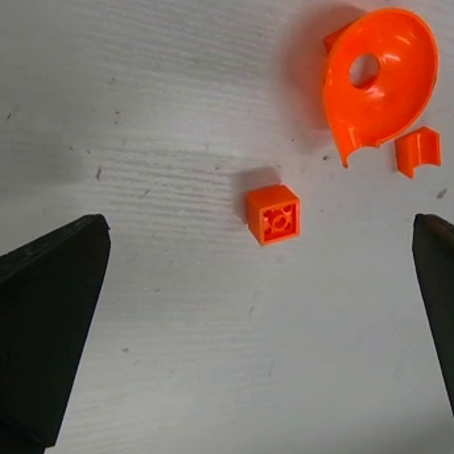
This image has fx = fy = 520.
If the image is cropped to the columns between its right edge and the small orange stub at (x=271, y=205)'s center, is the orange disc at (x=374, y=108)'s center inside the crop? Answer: Yes
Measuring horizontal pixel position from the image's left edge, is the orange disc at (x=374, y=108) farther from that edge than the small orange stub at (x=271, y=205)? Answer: Yes
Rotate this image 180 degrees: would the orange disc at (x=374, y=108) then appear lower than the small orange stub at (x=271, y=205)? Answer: Yes
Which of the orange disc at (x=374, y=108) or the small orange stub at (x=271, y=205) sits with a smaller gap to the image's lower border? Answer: The small orange stub
